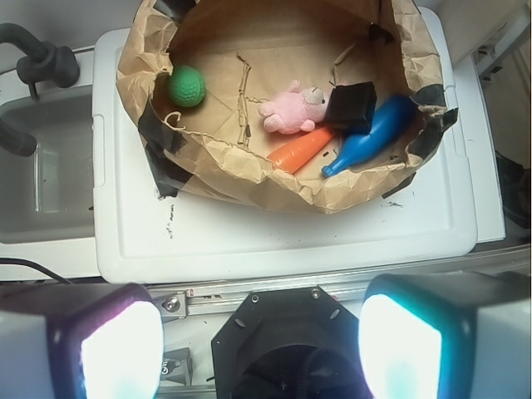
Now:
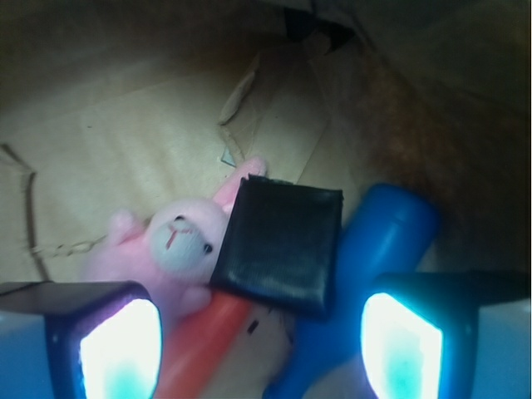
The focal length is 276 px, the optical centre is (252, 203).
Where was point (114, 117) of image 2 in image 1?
[289, 54]
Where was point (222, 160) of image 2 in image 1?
[329, 81]
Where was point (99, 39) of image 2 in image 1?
[292, 21]
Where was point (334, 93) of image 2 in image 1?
[384, 64]
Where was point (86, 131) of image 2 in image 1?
[276, 57]
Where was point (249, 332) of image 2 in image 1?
[323, 156]
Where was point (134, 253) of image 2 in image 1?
[295, 96]
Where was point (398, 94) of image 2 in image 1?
hidden
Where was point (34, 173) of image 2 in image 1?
[250, 67]
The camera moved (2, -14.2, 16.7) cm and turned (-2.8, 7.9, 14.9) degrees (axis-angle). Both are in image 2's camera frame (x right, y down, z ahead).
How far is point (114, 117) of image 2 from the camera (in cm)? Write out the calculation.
Match in image 1: (289, 54)
Lens distortion: small
Without the rotation = (289, 54) rotated by (2.8, -7.9, -14.9) degrees = (209, 36)
Shift in x = 209 − 114 = 95 px
Pixels from centre = 209 − 252 = -43 px
Depth = (focal length × move right − pixels from centre × move ahead) / shift = (276 × 2 − (-43) × 16.7) / 95 = (552 − (-718.1)) / 95 = 1270.1 / 95 = 13.4 cm
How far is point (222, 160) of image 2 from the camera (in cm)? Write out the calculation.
Match in image 1: (329, 81)
Lens distortion: small
Without the rotation = (329, 81) rotated by (2.8, -7.9, -14.9) degrees = (256, 56)
Shift in y = 56 − 160 = -104 px
Pixels from centre = 56 − 203 = -147 px
Depth = (focal length × move down − pixels from centre × move ahead) / shift = (276 × (-14.2) − (-147) × 16.7) / (-104) = (-3919.2 − (-2454.9)) / (-104) = -1464.3 / (-104) = 14.1 cm
